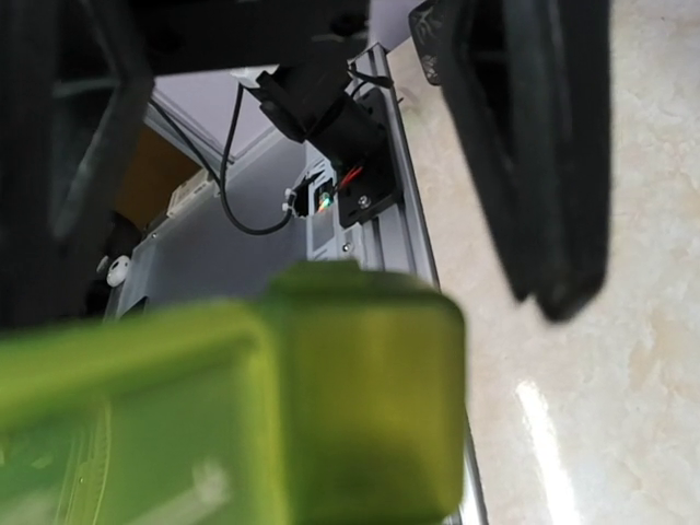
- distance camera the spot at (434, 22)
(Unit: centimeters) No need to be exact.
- 61 cm.
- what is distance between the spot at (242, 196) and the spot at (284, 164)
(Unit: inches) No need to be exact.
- 3 in.
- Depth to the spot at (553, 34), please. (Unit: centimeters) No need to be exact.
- 6 cm.
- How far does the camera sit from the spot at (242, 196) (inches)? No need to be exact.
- 29 in.
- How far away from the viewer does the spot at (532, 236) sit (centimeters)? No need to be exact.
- 6 cm.
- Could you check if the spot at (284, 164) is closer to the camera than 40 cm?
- No.
